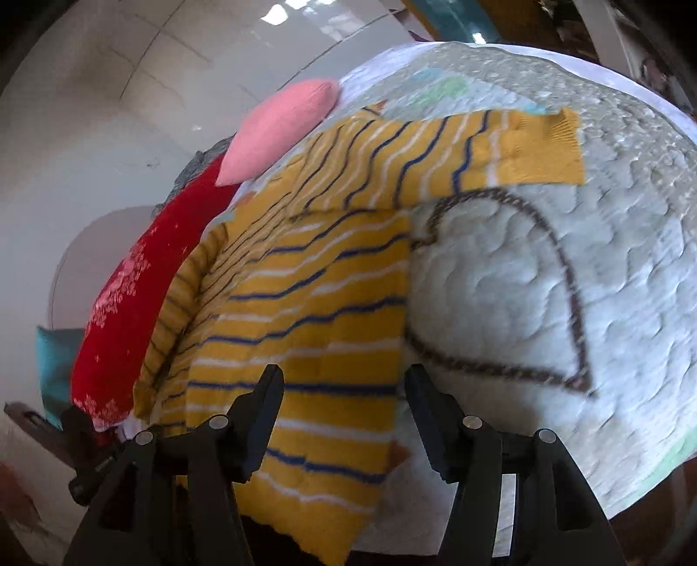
* **estimated 3D distance, the pale quilted cover at column 544, row 283 to the spot at column 118, row 327:** 797 mm
* **distance camera to the pale quilted cover at column 544, row 283:** 88 mm
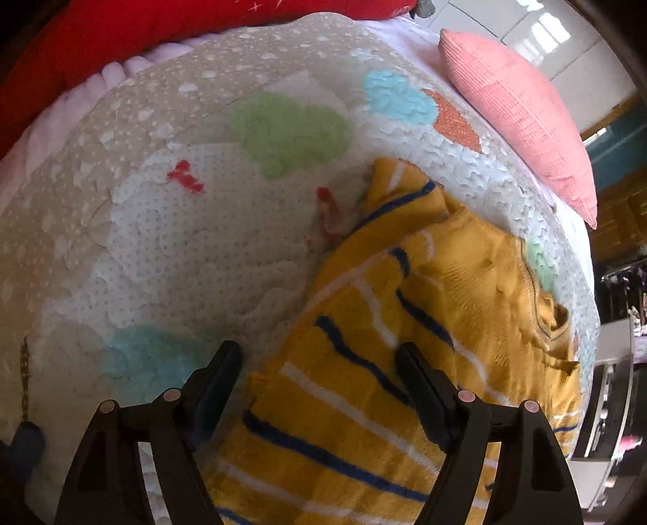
* **estimated 3D distance, the small yellow garment at column 444, row 282 to the quilted bed cover at column 182, row 242:** 125 mm
* **distance camera to the spot at column 187, row 357:** 89 mm
